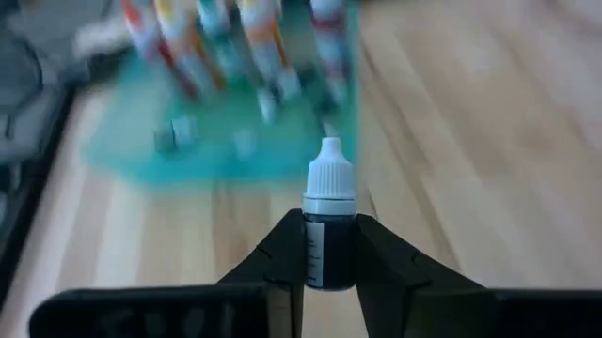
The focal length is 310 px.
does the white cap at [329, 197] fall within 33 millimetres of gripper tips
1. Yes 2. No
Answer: 1
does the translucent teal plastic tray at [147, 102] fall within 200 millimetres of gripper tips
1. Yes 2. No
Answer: 2
